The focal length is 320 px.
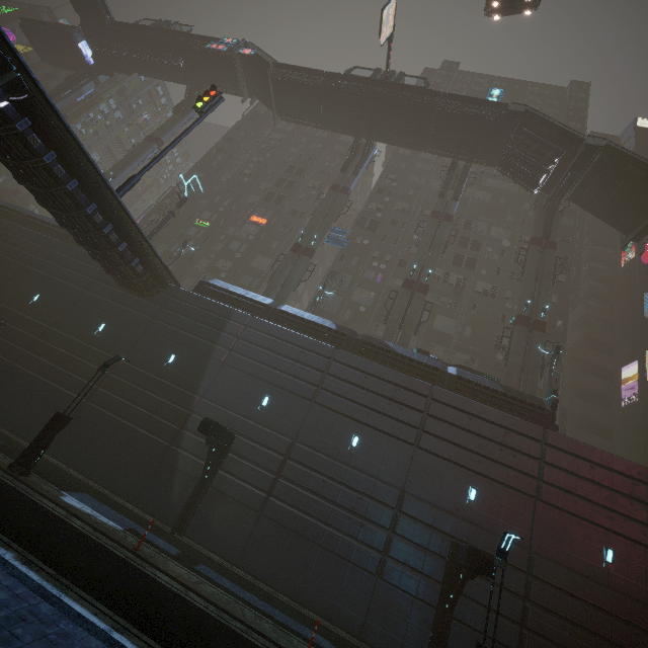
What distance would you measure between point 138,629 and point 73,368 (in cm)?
1724

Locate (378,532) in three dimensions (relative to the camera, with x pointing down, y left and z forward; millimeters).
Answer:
(9728, -2533, 15148)

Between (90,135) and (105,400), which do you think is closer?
(105,400)

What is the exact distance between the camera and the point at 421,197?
140ft

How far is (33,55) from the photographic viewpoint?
68.0m

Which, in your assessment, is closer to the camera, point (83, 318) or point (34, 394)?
point (34, 394)

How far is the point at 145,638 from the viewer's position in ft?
23.3

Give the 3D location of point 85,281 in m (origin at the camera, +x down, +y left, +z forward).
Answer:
(-2.99, 16.97, 23.06)

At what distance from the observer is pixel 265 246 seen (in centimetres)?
3944

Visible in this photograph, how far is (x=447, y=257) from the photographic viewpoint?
37531 mm

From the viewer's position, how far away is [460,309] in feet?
112

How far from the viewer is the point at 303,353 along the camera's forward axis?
778 inches

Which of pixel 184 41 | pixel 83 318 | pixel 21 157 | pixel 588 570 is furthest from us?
pixel 184 41

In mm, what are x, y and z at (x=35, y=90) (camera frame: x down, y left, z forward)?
(-8908, 10995, 12367)

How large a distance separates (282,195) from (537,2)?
29631mm

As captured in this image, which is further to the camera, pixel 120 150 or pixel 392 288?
pixel 120 150

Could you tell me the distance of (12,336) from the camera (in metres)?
21.0

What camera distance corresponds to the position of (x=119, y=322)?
2155 centimetres

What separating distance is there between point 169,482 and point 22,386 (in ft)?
37.7

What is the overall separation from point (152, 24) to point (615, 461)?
62.6 metres

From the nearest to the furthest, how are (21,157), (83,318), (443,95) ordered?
(21,157), (83,318), (443,95)

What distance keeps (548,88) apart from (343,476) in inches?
2820

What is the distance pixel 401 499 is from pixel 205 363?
1330 centimetres
